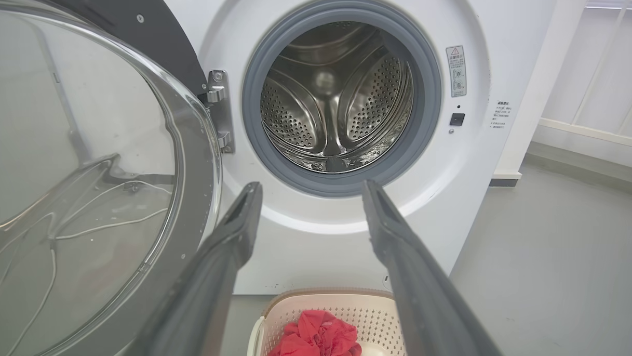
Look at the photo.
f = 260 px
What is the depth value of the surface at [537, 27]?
14.3 inches

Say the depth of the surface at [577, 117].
57.0 inches

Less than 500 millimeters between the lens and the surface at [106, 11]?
yes

